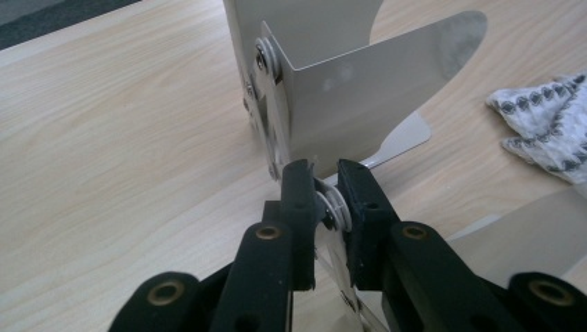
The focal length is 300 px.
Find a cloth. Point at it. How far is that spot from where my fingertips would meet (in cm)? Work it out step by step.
Where the fingertips would meet: pixel (319, 186), depth ~ 11.4 cm
Cloth: pixel (543, 109), depth ~ 24.4 cm
Forward = object depth - fingertip depth = 24.4 - 11.4 = 13.0 cm
Right of the fingertips ~ 19.5 cm
Down from the fingertips ~ -5.4 cm
Distance = sqrt(forward**2 + right**2 + down**2) = sqrt(13.0**2 + 19.5**2 + (-5.4)**2) = 24.1 cm
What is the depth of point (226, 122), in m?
0.26
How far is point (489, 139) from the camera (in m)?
0.26
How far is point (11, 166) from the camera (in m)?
0.24
